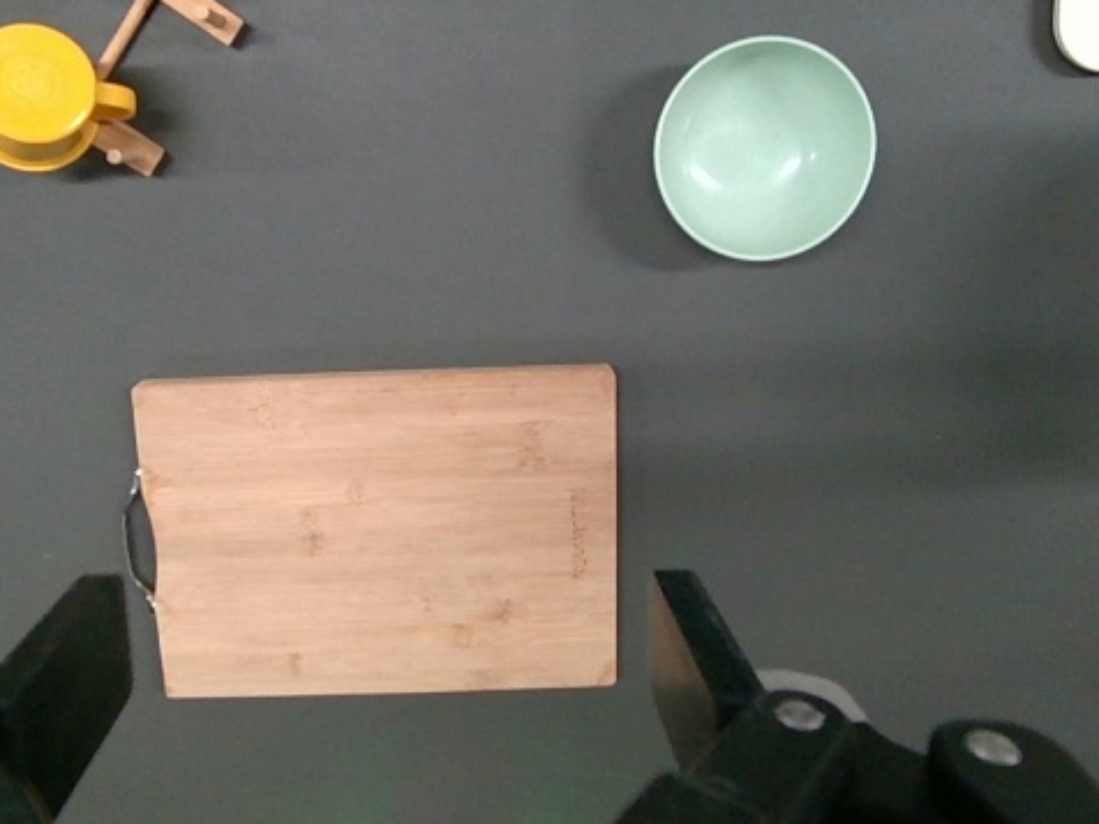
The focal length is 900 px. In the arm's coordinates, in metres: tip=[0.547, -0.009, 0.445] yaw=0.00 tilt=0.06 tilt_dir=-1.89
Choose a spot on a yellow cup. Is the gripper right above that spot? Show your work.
Yellow cup: at (33, 107)
Where the gripper would land: (446, 284)
Offset right in the picture ≈ -0.220 m
Offset up in the picture ≈ 0.117 m
Picture right, in the arm's axes = (cos(yaw), sin(yaw)) = (cos(0.00), sin(0.00)) = (1.000, 0.000)
Picture up, in the arm's axes = (-sin(yaw), cos(yaw)) = (0.000, 1.000)
Move = offset right × picture right + offset up × picture up = -0.220 × (1.000, 0.000) + 0.117 × (0.000, 1.000) = (-0.220, 0.117) m
Target = tip + move = (0.547, -0.009) + (-0.220, 0.117) = (0.327, 0.108) m
Distance to move = √((-0.220)² + 0.117²) = 0.249 m
Lined up (within 0.02 m)? 0.249 ≥ 0.02, so no
